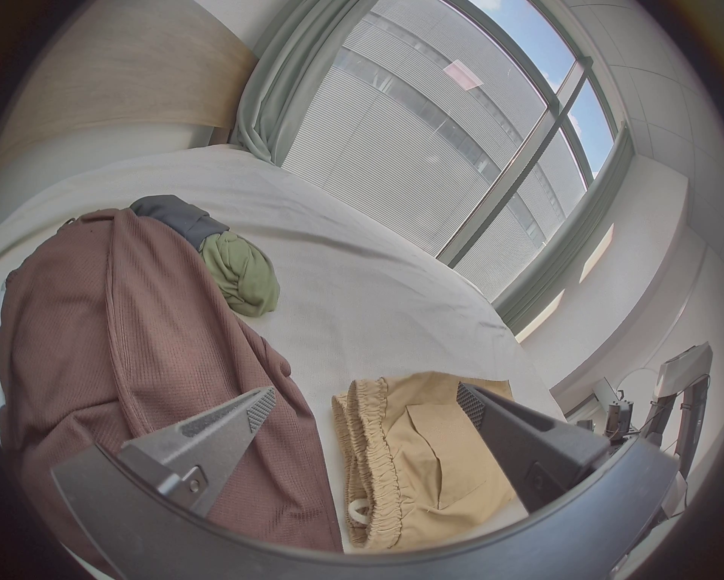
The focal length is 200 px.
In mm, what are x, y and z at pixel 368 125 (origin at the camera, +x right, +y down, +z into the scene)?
(39, -923, 903)

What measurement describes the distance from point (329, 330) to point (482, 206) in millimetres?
1474

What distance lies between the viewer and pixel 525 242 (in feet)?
4.266

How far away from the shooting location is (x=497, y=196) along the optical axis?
112.6cm

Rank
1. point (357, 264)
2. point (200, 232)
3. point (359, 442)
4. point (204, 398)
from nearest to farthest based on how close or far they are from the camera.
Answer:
1. point (204, 398)
2. point (359, 442)
3. point (200, 232)
4. point (357, 264)

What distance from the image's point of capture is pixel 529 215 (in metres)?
1.169

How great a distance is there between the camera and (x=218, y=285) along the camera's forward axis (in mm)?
192

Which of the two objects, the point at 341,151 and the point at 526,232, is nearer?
the point at 341,151

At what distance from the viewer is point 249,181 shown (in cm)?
51.7

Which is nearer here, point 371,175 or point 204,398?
point 204,398

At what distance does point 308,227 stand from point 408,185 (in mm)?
930

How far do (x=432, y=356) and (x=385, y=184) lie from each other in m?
1.082

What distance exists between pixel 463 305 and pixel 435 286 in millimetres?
181

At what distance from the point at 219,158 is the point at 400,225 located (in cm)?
108.6

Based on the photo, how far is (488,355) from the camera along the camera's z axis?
21.06 inches

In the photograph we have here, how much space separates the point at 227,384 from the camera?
137 mm

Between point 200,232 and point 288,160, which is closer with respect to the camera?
point 200,232

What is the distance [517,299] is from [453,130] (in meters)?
1.491

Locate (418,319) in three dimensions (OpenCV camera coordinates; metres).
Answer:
(0.132, 0.070, 0.449)

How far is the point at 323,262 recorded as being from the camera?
0.401m

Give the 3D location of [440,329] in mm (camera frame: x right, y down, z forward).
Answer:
(201, 101, 478)

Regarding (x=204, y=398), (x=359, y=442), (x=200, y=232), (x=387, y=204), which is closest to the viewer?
(x=204, y=398)

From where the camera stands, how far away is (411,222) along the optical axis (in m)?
1.279
